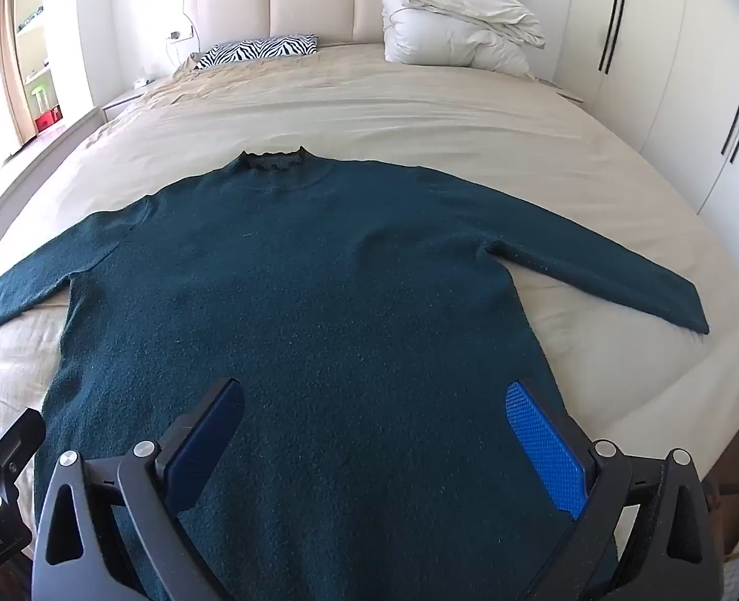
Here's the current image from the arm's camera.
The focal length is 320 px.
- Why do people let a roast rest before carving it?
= Resting lets the juices settle back into the meat, so less runs out when it's cut.
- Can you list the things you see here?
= I can see a dark teal sweater on a bed with a beige sheet, a zebra-striped pillow, a folded white duvet or pillows, white cabinets, and gripper jaws with blue pads.
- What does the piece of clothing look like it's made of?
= It looks like it's made of a soft knitted fabric, perhaps wool or a wool blend.
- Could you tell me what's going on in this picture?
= A dark teal long-sleeved sweater is spread out flat on a bed with a beige sheet, with the gripper's dark, blue-padded jaws in the foreground.
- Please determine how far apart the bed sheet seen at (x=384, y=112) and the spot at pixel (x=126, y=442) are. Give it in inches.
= 25.1
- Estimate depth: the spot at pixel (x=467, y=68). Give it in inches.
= 37.9
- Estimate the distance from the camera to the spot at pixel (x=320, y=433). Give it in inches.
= 7.5
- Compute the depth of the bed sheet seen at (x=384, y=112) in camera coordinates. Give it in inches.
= 21.5
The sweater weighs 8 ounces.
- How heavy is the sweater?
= The sweater weighs 8 ounces.
